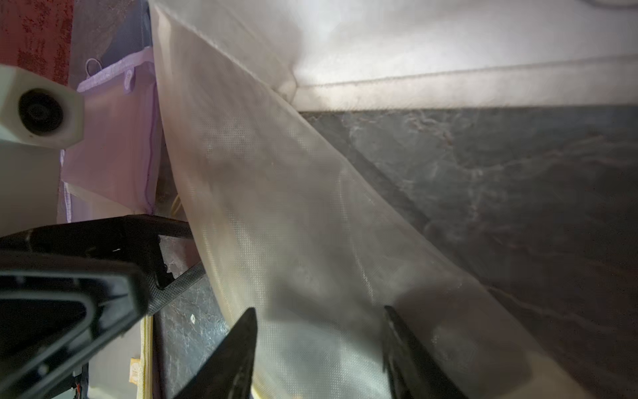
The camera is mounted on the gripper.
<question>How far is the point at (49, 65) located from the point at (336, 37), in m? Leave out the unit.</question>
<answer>0.613</answer>
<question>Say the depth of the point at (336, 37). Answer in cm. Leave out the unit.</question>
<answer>9.2</answer>
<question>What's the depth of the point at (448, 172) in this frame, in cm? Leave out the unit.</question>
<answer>8.6</answer>
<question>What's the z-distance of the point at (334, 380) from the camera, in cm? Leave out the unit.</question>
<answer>10.4</answer>
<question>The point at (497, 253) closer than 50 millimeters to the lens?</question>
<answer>Nope</answer>
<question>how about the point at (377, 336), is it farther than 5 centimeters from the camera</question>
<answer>Yep</answer>
